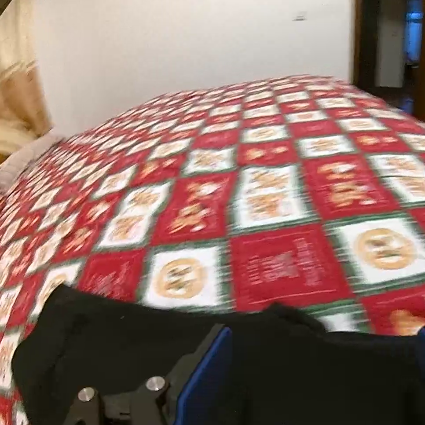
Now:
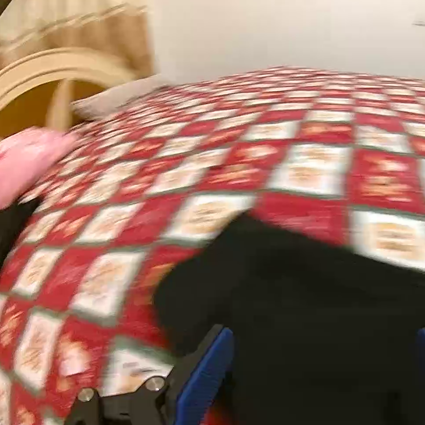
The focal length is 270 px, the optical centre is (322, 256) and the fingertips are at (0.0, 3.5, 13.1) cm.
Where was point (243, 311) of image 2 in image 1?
[65, 373]
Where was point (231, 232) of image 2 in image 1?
[51, 306]
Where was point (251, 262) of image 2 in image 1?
[62, 330]
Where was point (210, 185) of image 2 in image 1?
[61, 256]
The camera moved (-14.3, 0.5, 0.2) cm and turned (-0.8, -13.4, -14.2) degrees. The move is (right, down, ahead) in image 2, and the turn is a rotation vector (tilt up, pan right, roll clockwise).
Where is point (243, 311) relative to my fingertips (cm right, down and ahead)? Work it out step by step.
Match in image 1: (65, 373)
Lens distortion: too large to triangulate
Estimated depth ≈ 16.7 cm
Right of the camera ≈ -5.1 cm
Down from the camera ≈ 3.6 cm
From the fingertips = (right, down, depth) - fingertips = (-5.1, 3.6, 16.7) - (0.0, 3.5, 13.1) = (-5.1, 0.1, 3.6) cm
Would the fingertips close on that exact spot? no
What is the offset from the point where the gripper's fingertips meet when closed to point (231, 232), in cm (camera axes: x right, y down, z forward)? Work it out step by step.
Match in image 1: (51, 306)
Lens distortion: too large to triangulate
Estimated depth ≈ 20.9 cm
Right of the camera ≈ -7.4 cm
Down from the camera ≈ -1.9 cm
From the fingertips = (right, down, depth) - fingertips = (-7.4, -1.9, 20.9) - (0.0, 3.5, 13.1) = (-7.4, -5.4, 7.8) cm
Would the fingertips close on that exact spot? no
